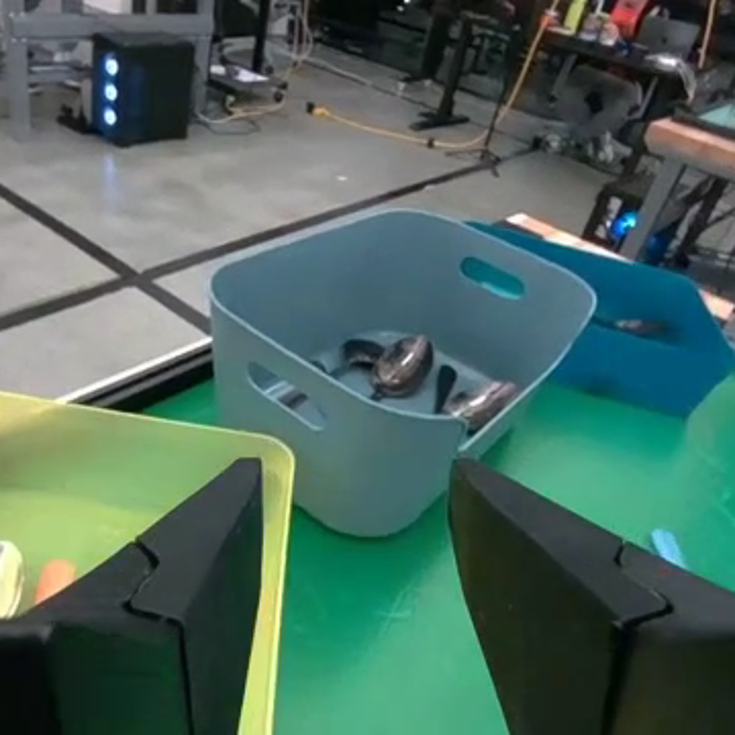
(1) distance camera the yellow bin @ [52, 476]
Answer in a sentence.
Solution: Its depth is about 389mm.
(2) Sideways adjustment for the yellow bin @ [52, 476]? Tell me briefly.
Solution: 155mm to the left, roughly.
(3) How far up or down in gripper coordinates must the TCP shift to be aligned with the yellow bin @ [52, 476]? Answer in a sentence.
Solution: It's 134mm down in the gripper's frame.
